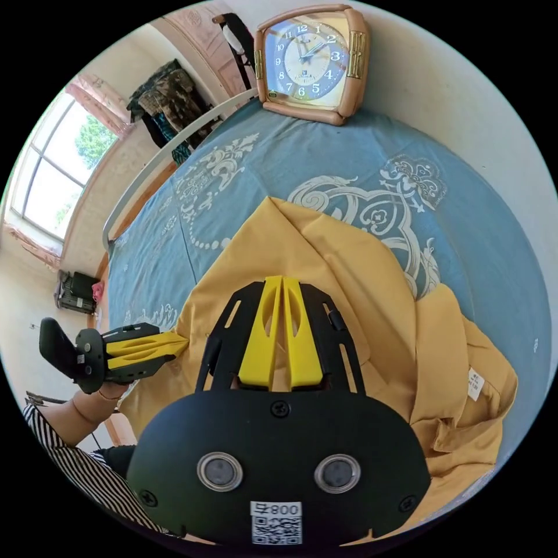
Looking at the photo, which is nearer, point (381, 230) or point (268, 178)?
point (381, 230)

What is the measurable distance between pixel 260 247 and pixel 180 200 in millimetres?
378

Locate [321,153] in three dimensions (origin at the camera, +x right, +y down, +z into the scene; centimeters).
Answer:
(8.2, -27.3, 26.7)

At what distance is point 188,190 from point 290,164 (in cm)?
32.6

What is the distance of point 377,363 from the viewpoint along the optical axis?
15.1 centimetres

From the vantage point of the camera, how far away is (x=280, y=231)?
0.721 feet

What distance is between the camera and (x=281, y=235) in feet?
0.717

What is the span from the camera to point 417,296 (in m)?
0.160

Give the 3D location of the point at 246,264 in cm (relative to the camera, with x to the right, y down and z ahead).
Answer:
(-5.1, -2.9, 22.9)

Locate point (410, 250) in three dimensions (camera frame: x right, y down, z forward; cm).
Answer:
(17.4, -4.5, 17.6)

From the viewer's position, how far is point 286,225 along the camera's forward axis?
0.218 meters

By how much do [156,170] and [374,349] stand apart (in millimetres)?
3454

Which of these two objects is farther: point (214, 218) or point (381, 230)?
point (214, 218)

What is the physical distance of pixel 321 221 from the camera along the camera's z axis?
0.196 m

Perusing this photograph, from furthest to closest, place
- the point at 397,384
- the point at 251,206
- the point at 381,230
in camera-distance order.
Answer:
the point at 251,206, the point at 381,230, the point at 397,384

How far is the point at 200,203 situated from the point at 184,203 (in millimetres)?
84

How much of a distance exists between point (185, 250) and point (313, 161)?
1.081 feet

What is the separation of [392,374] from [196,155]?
83.0 centimetres

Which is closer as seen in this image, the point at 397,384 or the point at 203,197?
the point at 397,384

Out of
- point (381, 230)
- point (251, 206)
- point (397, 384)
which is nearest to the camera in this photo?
point (397, 384)

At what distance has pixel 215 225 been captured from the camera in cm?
30.5

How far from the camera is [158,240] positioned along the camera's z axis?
0.382 m

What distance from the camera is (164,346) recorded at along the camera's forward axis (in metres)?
0.217
